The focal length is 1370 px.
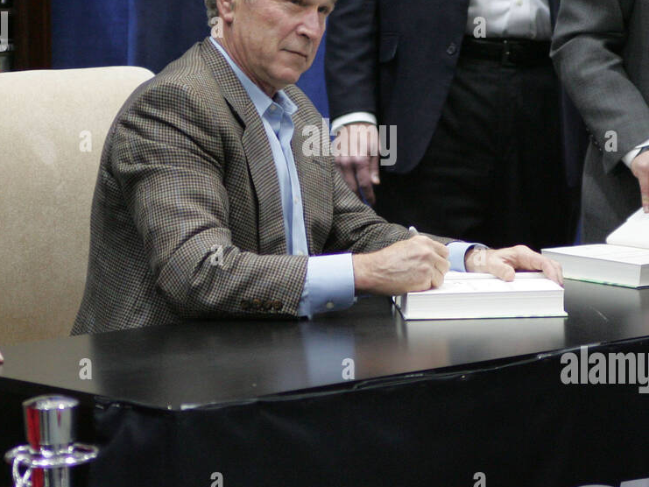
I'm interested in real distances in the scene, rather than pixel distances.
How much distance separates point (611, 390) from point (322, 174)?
2.56 feet

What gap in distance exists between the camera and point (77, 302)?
2791mm

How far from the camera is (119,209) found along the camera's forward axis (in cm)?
238

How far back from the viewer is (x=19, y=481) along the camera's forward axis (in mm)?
1511

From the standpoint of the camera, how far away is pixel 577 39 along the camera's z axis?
286 cm

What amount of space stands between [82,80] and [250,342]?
3.37 ft

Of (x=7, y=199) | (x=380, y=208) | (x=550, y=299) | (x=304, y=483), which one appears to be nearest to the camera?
(x=304, y=483)

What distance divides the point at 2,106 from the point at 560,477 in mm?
1379

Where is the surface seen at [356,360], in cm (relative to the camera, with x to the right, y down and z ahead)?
(4, 16, 190)

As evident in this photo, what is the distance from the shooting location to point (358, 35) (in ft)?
10.7

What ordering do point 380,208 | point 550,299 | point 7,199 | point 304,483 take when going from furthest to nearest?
1. point 380,208
2. point 7,199
3. point 550,299
4. point 304,483

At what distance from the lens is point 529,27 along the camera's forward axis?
320 cm

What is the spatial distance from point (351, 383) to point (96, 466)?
33 cm

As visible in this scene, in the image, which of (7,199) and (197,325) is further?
(7,199)

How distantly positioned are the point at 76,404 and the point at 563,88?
187cm

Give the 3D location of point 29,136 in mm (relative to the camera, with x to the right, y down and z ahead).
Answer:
(-587, -213, 2735)

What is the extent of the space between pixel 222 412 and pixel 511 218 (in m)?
1.72

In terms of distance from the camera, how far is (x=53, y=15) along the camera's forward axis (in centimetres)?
376

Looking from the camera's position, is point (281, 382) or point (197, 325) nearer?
point (281, 382)

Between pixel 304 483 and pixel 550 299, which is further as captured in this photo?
pixel 550 299

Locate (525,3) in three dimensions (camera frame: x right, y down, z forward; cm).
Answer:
(47, -56, 319)

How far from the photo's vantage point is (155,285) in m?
2.33

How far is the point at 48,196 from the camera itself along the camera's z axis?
108 inches
